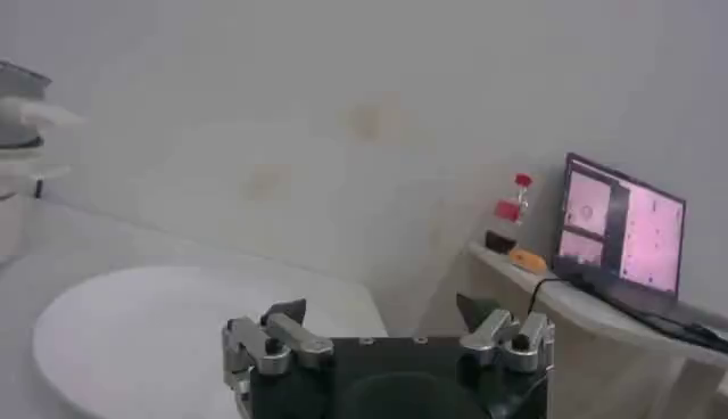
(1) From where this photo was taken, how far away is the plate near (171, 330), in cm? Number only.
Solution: 40.8
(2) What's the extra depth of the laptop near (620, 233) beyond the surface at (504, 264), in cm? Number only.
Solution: 13.8
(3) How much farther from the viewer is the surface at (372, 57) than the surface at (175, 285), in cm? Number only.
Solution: 20.7
